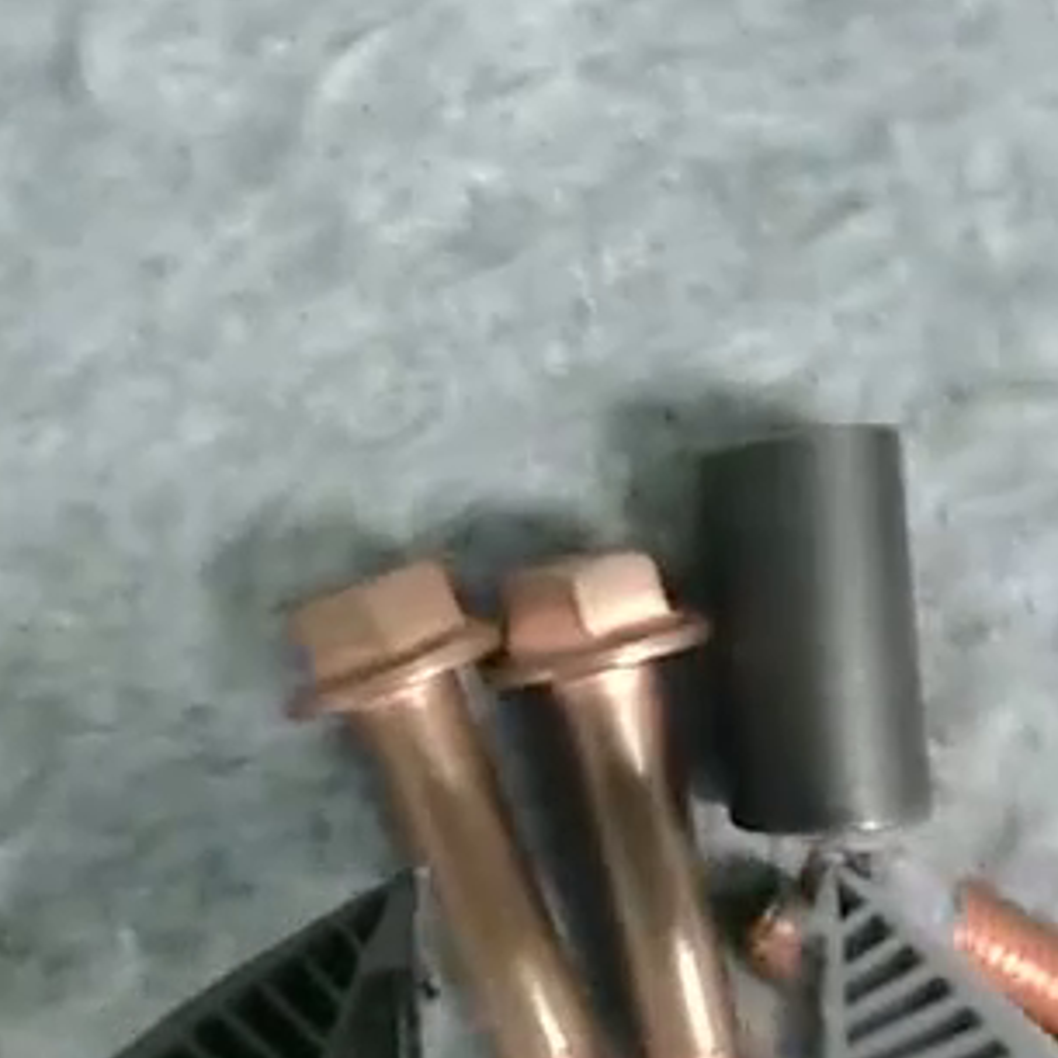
Figure out the length of the black sleeve.
33 millimeters
How far is the black sleeve from where the picture was taken?
129 millimeters
Teleop here, how wide is the black sleeve so I can set the jaws?
17 millimeters
